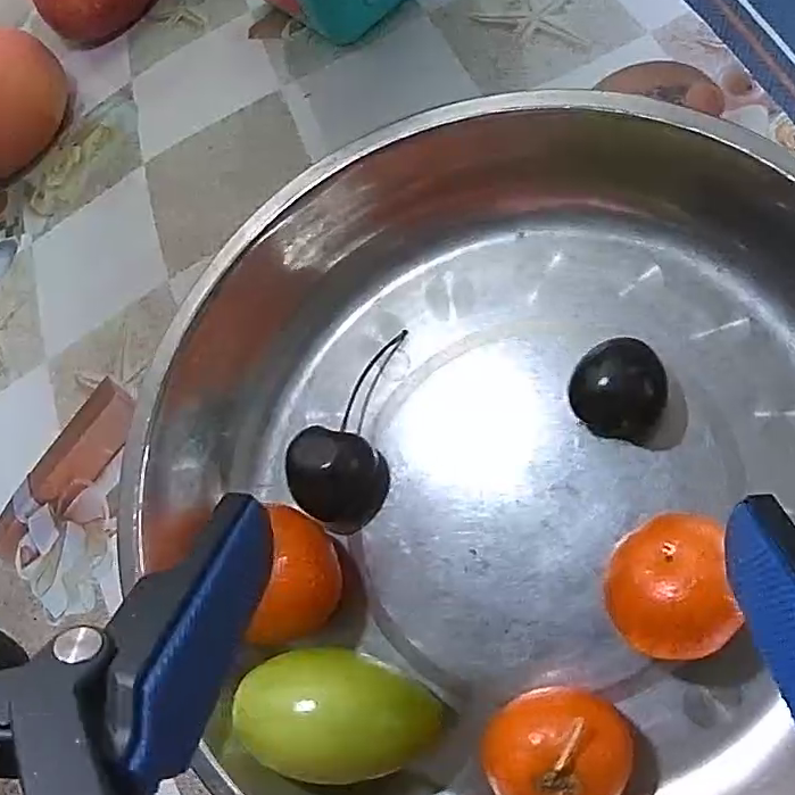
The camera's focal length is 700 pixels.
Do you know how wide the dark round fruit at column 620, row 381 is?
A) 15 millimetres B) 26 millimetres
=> B)
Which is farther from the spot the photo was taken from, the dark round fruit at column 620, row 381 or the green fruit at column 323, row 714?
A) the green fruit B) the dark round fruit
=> B)
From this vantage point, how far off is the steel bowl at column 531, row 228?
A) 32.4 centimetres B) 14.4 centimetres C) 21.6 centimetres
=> C)
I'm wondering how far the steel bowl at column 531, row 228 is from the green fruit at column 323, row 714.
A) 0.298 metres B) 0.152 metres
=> B)
